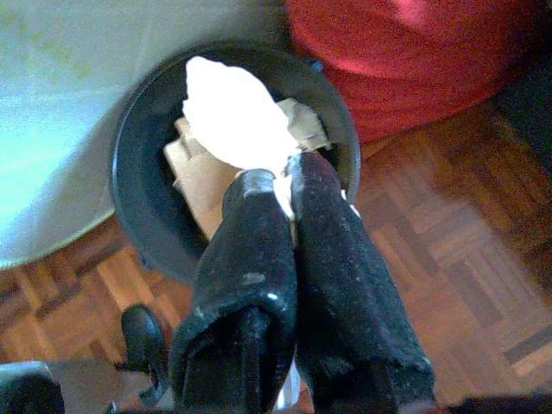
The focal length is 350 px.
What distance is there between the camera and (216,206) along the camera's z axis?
497 mm

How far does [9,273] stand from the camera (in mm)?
729

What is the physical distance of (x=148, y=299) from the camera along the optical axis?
2.176 feet

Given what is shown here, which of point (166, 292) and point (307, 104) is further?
point (166, 292)

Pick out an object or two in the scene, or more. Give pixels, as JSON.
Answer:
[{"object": "black bin", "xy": [139, 186]}, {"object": "white tissue", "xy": [230, 117]}]

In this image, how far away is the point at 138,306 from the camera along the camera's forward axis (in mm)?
660

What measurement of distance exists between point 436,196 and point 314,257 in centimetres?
67.6

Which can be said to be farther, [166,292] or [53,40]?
[166,292]

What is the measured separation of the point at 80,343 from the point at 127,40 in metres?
0.596

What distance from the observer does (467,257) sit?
647 mm

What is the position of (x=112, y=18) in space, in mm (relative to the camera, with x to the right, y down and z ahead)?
(-155, -175, 330)

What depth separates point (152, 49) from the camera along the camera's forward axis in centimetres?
39.0

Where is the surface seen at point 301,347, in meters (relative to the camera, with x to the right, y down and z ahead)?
(0.005, 0.030, 0.071)

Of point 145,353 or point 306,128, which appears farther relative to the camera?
point 145,353

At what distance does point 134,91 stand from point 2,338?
2.111ft

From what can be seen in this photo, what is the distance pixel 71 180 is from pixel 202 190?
0.626ft

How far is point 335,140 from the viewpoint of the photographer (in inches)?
17.84

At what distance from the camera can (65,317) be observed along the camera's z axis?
69.1 centimetres
